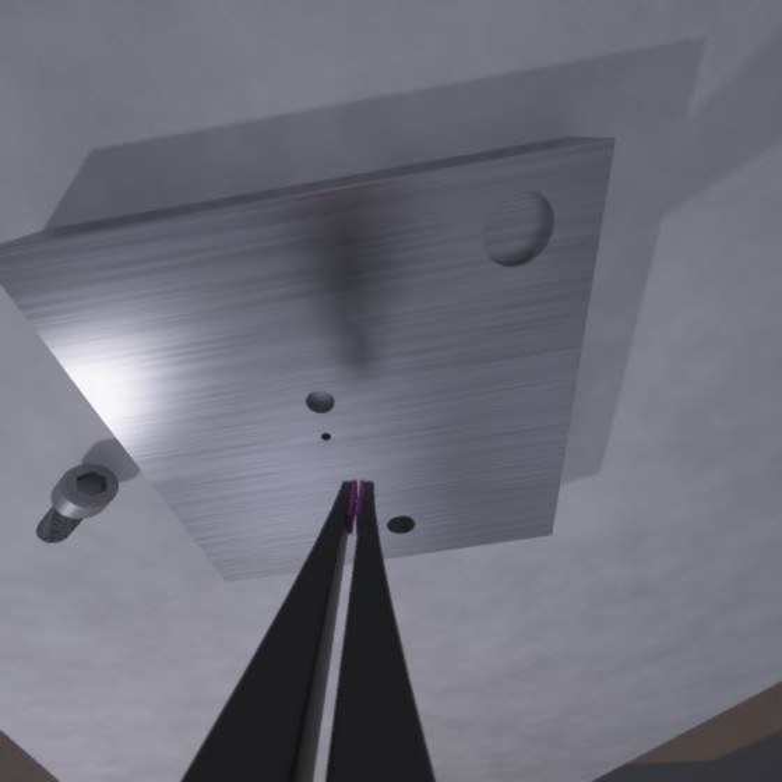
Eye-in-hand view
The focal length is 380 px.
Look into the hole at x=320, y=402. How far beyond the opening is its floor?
6 millimeters
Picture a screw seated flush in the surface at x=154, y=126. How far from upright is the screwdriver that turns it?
0 deg
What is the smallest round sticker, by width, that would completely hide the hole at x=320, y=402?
11 millimeters
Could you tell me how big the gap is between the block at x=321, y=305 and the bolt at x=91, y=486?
37 millimeters
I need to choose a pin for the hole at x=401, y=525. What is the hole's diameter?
15 millimeters
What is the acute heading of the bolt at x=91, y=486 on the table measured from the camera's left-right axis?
45 deg
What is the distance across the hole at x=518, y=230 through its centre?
23 millimeters
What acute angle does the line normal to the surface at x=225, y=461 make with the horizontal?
90 deg
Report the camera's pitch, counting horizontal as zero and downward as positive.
55 deg
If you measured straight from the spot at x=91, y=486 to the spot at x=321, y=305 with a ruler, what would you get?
167 millimeters
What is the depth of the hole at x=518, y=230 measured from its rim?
5 millimeters
